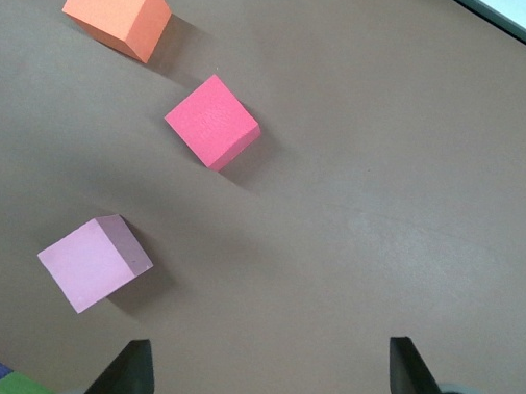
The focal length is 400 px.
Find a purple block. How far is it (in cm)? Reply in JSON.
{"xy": [100, 258], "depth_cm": 34.9}
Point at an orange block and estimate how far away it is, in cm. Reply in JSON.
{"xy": [119, 4], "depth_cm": 34.9}
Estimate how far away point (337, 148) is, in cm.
42.3
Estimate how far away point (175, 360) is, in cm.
41.1
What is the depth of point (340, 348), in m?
0.422
